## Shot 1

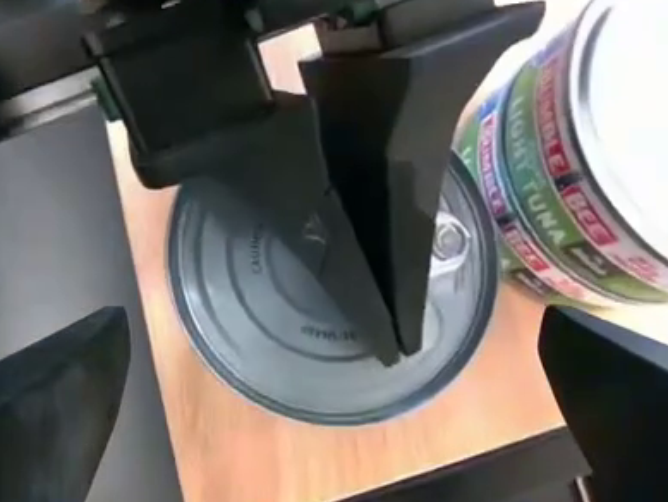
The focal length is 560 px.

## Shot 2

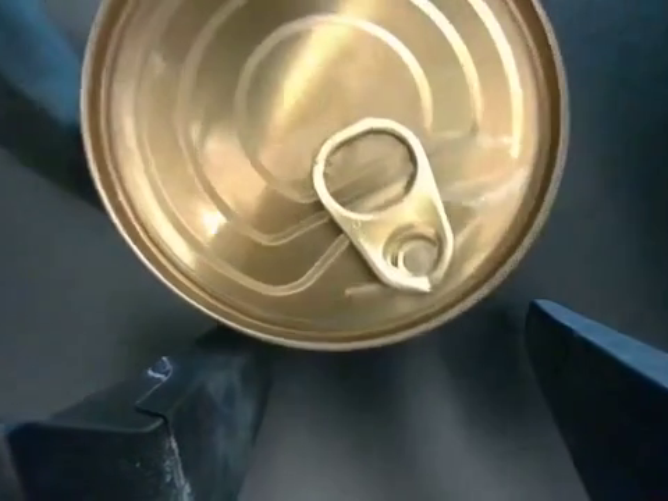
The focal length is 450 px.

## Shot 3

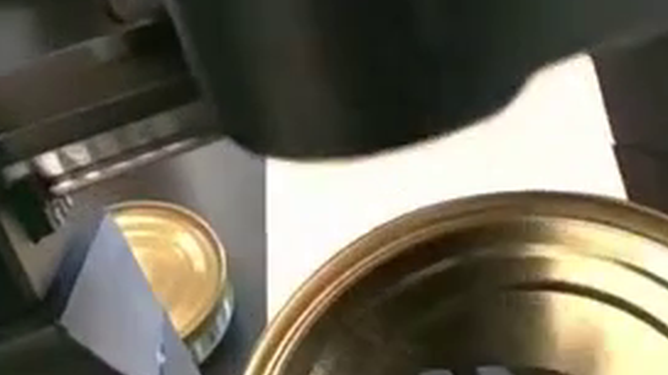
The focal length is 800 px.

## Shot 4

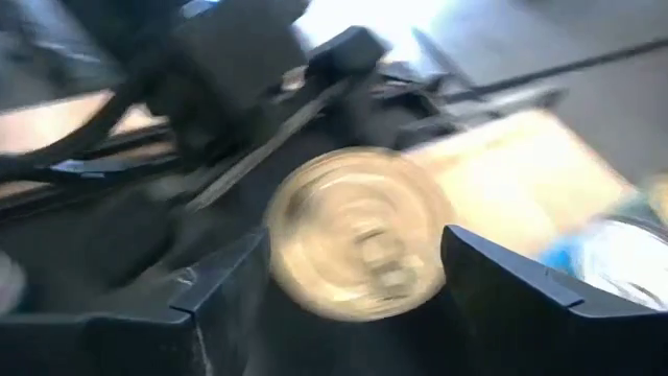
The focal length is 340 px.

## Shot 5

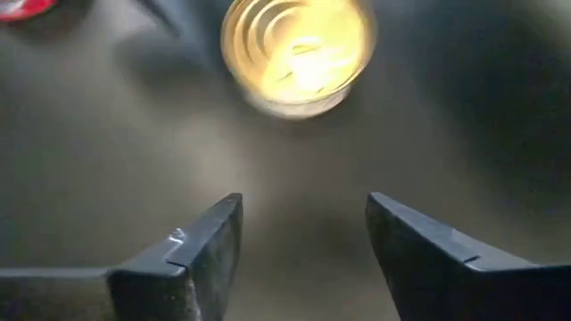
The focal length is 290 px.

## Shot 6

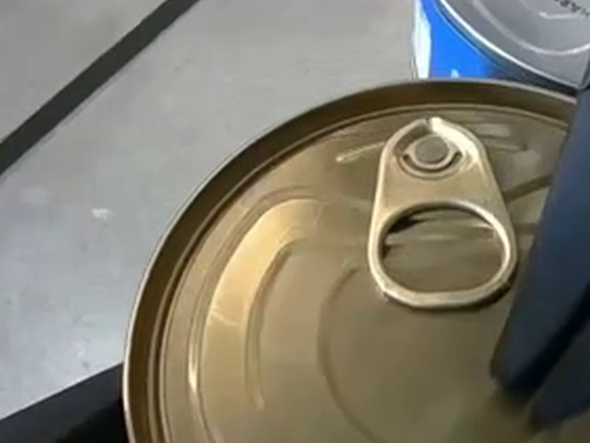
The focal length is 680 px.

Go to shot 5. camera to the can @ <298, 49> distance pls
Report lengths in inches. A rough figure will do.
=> I'd say 6 inches.
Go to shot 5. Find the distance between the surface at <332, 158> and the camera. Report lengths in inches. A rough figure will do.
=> Roughly 8 inches.
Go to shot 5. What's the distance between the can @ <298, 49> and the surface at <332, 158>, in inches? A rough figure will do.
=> Close to 3 inches.
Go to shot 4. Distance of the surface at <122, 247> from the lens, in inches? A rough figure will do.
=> The surface at <122, 247> sits about 5 inches away.
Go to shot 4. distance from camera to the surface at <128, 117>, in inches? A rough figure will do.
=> Roughly 19 inches.
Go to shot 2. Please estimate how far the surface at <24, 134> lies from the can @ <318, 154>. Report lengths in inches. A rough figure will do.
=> It's about 3 inches.
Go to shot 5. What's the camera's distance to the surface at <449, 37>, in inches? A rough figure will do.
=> Around 8 inches.
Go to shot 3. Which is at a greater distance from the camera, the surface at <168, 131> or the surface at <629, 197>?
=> That's the surface at <629, 197>.
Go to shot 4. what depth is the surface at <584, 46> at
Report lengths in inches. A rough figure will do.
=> About 94 inches.
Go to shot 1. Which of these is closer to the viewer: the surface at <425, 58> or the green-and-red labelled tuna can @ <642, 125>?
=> The surface at <425, 58>, by the look of it.
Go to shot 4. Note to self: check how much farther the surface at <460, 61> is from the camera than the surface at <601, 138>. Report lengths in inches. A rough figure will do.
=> Around 11 inches, I think.
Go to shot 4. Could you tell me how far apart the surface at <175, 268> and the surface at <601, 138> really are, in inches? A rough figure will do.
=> It's about 91 inches.
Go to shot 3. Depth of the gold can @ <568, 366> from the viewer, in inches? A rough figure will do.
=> That's 4 inches.
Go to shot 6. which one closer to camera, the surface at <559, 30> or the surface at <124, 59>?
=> The surface at <559, 30>.
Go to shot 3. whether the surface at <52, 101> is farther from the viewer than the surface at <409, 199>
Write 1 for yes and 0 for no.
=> 0
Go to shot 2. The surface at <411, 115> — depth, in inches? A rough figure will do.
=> The camera is 4 inches from the surface at <411, 115>.
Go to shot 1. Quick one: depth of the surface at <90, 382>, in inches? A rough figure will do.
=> Looks like 3 inches.
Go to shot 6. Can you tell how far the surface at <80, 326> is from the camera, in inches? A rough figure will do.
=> 48 inches.
